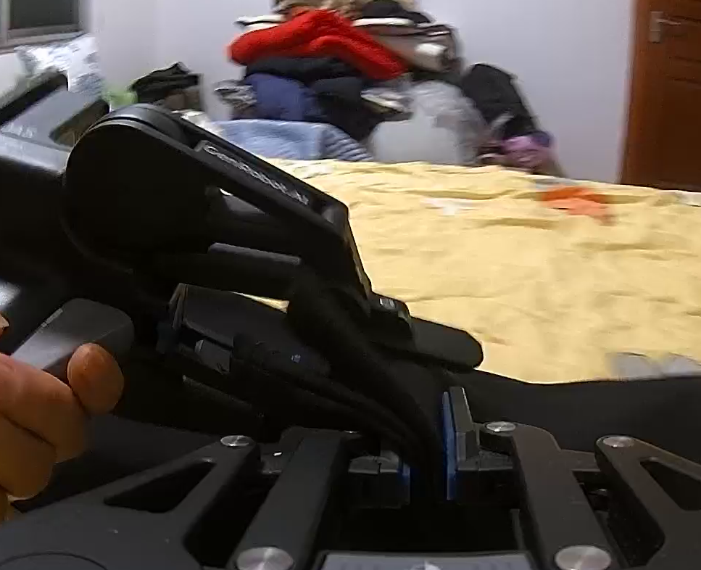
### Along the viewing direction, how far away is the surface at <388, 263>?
Estimated at 46.4 centimetres.

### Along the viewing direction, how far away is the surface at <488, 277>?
Estimated at 42.6 centimetres.

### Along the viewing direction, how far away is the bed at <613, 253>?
Estimated at 45.1 centimetres.

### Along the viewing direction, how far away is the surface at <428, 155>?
Estimated at 197.1 centimetres.

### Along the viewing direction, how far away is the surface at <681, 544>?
Estimated at 5.0 centimetres.

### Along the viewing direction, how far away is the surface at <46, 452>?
Estimated at 11.9 centimetres.

